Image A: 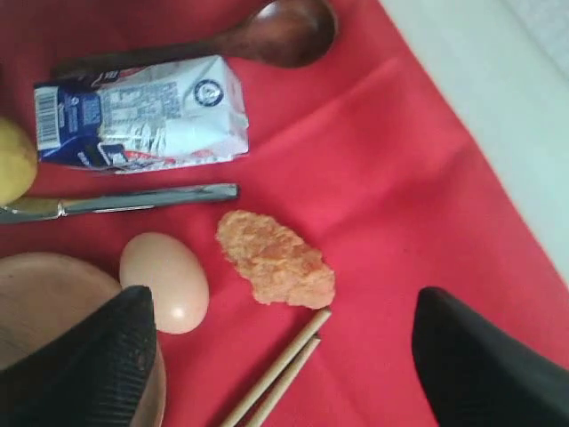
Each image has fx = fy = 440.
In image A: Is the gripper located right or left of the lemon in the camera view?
right
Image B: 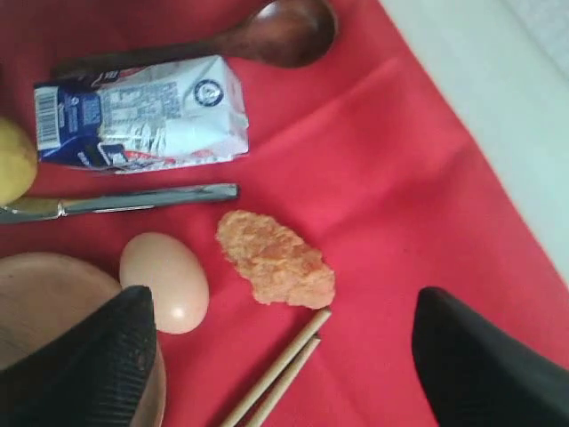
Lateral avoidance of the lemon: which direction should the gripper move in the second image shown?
right
